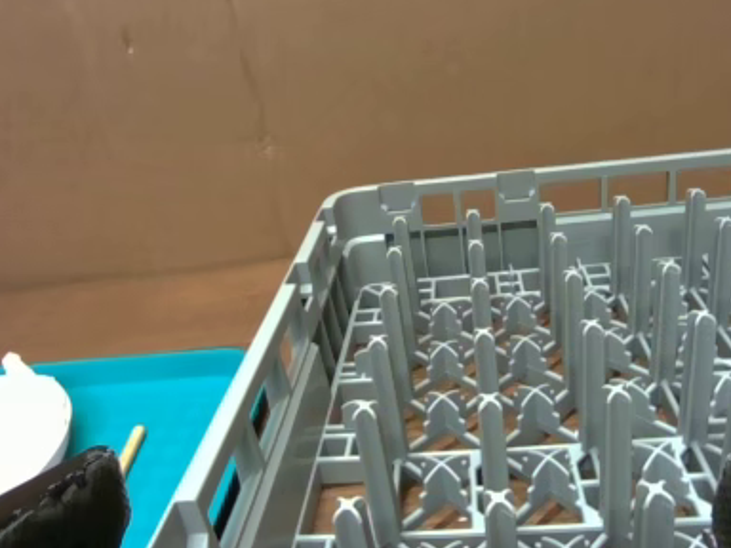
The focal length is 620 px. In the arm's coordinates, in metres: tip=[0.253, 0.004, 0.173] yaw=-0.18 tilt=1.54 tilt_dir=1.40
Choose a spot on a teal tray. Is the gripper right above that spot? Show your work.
Teal tray: pixel (153, 391)
Where the gripper would land: below the picture
Offset right in the picture ≈ -0.219 m
Offset up in the picture ≈ 0.288 m
Picture right, in the arm's axes = (cos(yaw), sin(yaw)) = (cos(-0.18), sin(-0.18)) = (0.984, -0.179)
Picture up, in the arm's axes = (-sin(yaw), cos(yaw)) = (0.179, 0.984)
Move = offset right * picture right + offset up * picture up = -0.219 * (0.984, -0.179) + 0.288 * (0.179, 0.984) = (-0.164, 0.323) m
New position = tip + move = (0.253, 0.004) + (-0.164, 0.323) = (0.089, 0.327) m
Length of the move = sqrt((-0.164)^2 + 0.323^2) = 0.362 m
Lined up (within 0.02 m)? 0.362 >= 0.02, so no
